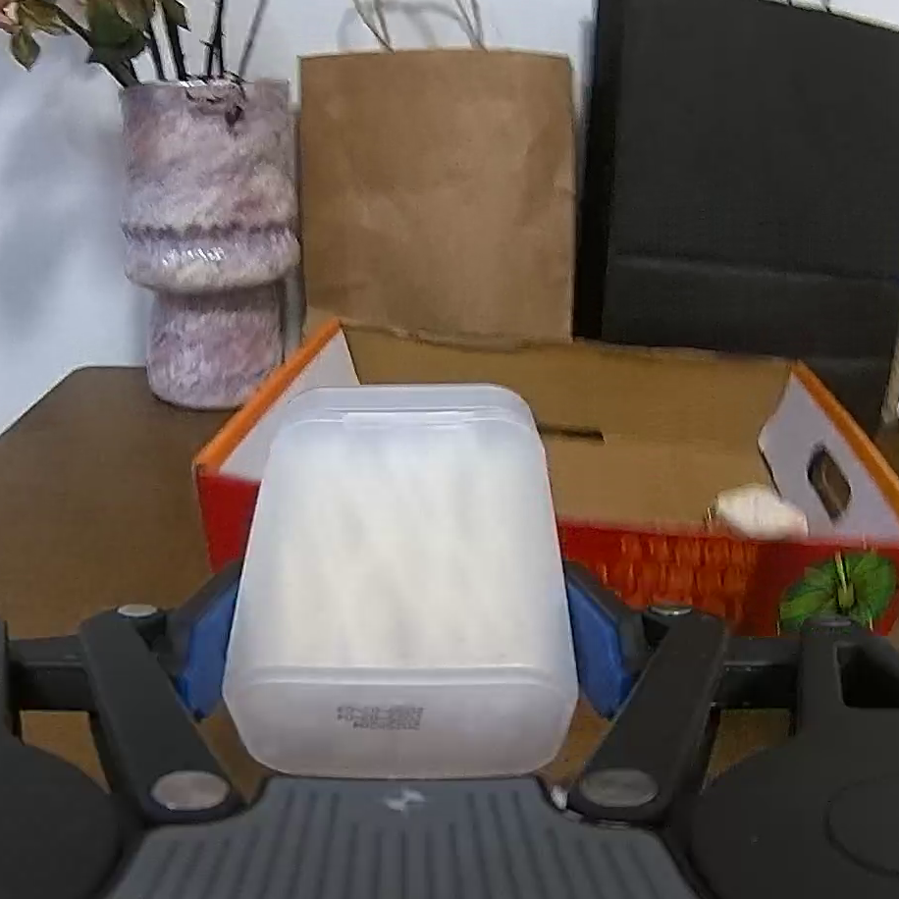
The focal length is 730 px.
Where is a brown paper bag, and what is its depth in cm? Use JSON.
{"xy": [436, 159], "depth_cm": 51.2}
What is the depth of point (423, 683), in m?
0.108
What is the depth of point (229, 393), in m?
0.535
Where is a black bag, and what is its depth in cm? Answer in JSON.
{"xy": [752, 132], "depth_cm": 44.5}
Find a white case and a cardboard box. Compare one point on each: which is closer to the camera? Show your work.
White case: at (402, 610), depth ≈ 11.9 cm
Cardboard box: at (648, 434), depth ≈ 49.5 cm
Comparison: 11.9 < 49.5
Answer: white case
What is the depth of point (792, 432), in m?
0.438
